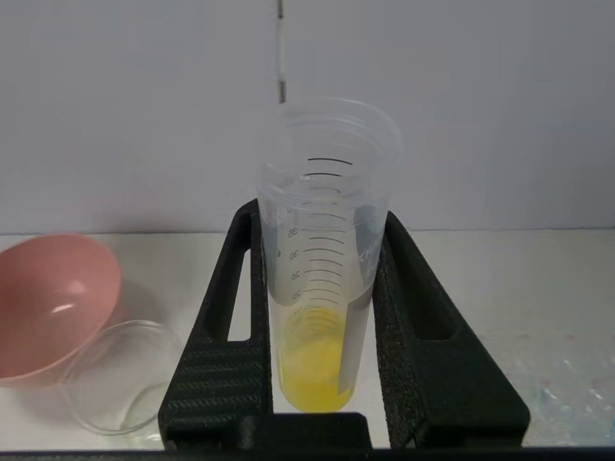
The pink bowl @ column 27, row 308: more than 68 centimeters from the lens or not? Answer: no
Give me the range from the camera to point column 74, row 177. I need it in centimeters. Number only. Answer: 42.4
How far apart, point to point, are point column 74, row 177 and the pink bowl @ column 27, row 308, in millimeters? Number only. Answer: 144
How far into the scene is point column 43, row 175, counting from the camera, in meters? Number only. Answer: 0.420
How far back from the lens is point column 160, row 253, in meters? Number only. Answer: 0.484
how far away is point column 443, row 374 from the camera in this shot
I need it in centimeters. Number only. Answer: 7.2
